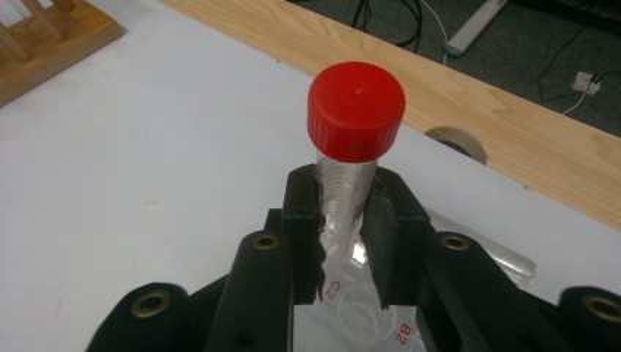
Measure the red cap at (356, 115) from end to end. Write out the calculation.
Physical size ≈ 1.8 cm
Edge pixels: (356, 62), (356, 162)
Apparent size = 162 - 62 = 100 px
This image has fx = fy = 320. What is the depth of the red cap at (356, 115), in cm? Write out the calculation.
Depth = focal length × physical size / apparent size = 320 × 1.8 / 100 = 5.8 cm
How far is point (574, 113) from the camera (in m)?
1.009
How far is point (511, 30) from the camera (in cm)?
124.8
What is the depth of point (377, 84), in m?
0.056
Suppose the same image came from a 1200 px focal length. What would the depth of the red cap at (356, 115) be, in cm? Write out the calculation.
Depth = focal length × physical size / apparent size = 1200 × 1.8 / 100 = 21.6 cm
